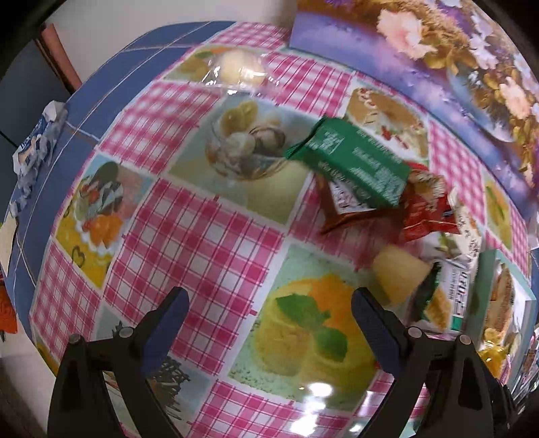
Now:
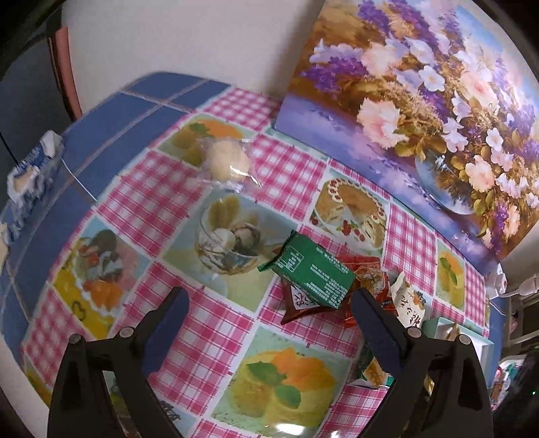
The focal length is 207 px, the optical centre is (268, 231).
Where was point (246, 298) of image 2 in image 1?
[273, 207]
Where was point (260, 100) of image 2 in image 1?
[271, 28]
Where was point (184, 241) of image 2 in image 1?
[193, 151]
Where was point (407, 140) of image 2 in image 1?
[435, 51]
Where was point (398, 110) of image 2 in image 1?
[419, 21]
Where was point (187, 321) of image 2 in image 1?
[196, 242]
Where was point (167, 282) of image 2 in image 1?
[173, 198]
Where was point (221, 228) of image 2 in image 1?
[237, 132]
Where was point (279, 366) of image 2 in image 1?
[318, 300]
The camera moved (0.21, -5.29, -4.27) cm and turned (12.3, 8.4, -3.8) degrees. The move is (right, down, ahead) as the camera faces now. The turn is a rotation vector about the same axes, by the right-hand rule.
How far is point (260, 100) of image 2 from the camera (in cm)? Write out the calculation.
Same point in image 1: (271, 28)
Lens distortion: too large to triangulate
Estimated depth ≈ 36.8 cm
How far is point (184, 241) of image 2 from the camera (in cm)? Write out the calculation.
Same point in image 1: (193, 151)
Lens distortion: too large to triangulate
Estimated depth ≈ 21.6 cm
